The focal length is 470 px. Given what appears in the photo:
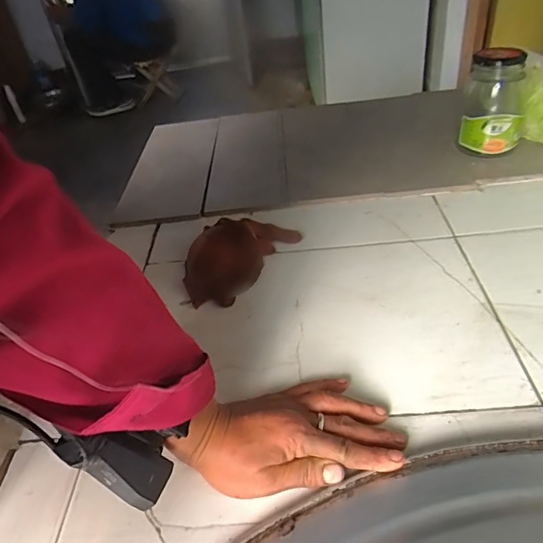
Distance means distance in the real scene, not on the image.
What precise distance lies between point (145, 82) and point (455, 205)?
2410 mm

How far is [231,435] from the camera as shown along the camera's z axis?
0.357 m

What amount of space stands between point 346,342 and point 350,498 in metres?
0.163

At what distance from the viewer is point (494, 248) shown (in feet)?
1.882

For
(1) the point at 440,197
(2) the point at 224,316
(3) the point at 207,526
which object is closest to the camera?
(3) the point at 207,526

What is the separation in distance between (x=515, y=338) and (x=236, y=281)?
296 millimetres

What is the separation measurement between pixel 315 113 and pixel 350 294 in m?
0.552

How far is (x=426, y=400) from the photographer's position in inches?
16.43

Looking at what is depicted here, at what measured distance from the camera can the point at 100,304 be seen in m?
0.286

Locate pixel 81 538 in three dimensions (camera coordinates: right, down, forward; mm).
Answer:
(-145, 203, 359)

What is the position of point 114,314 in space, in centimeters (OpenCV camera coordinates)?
(-9.8, 2.7, 29.4)

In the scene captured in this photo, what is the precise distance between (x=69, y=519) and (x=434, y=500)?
27.7cm

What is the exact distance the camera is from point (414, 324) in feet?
1.596

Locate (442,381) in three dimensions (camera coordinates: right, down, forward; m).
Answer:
(0.155, 0.100, 0.428)

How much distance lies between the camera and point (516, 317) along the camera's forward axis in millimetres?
480

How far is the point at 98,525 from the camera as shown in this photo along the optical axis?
0.366 meters

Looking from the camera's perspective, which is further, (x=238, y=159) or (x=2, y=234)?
(x=238, y=159)

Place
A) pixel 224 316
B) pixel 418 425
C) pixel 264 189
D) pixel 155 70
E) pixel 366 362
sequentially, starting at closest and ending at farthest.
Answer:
pixel 418 425 → pixel 366 362 → pixel 224 316 → pixel 264 189 → pixel 155 70

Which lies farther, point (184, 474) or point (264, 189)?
point (264, 189)

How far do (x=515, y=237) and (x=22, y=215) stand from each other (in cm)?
54.8

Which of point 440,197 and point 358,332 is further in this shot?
point 440,197

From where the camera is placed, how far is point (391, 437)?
0.381 meters

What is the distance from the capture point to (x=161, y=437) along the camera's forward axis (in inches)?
13.56
